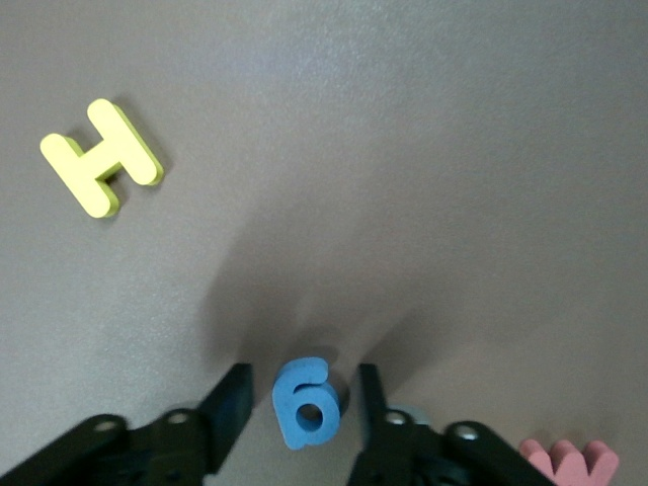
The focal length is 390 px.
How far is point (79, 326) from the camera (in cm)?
15.0
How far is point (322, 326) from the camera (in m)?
0.152
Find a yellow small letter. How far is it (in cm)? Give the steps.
Pixel: (84, 172)
Opposite edges: (67, 185), (137, 133)
Size in the image = √((137 - 67)² + (185 - 133)²) = 87 px
Physical size ≈ 3.0 cm
Distance from the camera = focal length × physical size / size in the image = 390 × 3.0 / 87 = 13.4 cm
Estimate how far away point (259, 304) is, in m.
0.150
